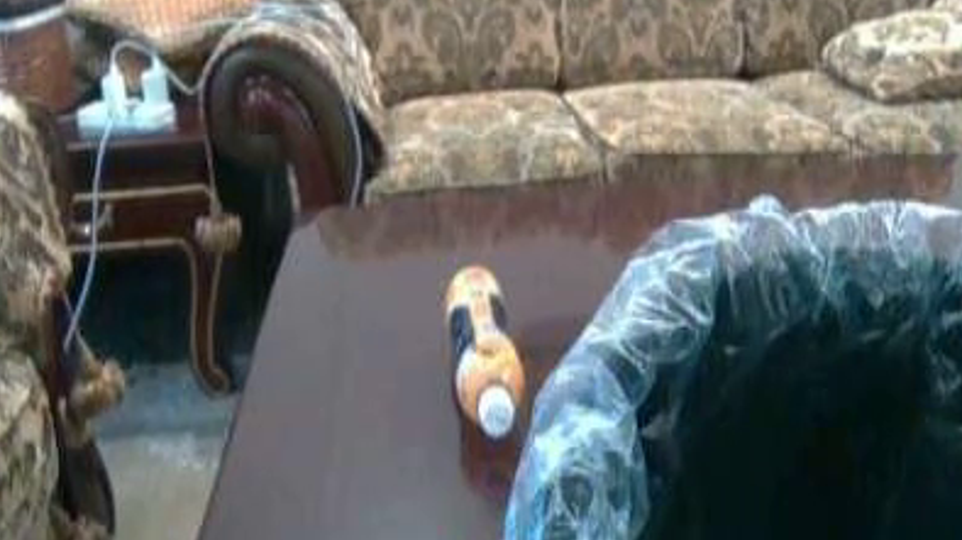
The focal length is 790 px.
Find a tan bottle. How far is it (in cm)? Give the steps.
Location: (489, 372)
Opposite edges: (453, 356), (513, 349)
Apparent size = sqrt((513 - 453)^2 + (356 - 349)^2) = 60 px
Actual size: about 6.0 cm
Depth = focal length * actual size / apparent size = 790 * 6.0 / 60 = 79.0 cm
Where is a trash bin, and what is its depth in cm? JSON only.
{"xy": [929, 453], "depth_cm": 26.6}
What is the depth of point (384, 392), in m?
0.85
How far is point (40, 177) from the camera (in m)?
1.23
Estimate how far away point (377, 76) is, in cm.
219.1
